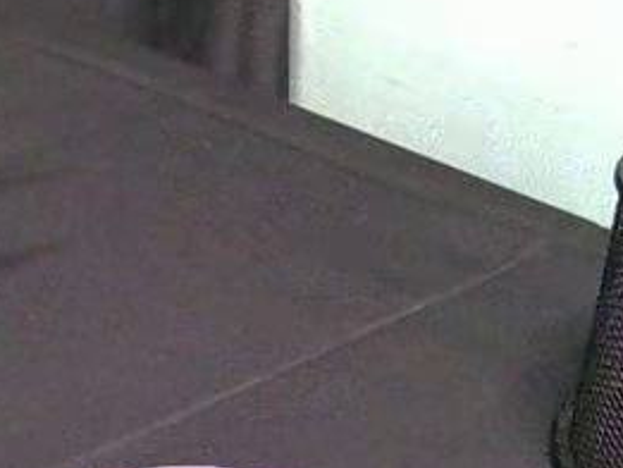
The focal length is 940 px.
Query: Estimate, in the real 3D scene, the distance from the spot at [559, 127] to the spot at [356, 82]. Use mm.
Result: 241
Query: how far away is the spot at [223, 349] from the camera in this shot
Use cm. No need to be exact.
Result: 37
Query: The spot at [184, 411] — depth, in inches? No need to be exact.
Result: 13
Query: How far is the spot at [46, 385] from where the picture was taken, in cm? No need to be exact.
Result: 34
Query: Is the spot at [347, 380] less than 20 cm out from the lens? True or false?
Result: False.
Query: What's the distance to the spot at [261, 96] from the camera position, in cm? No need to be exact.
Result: 63
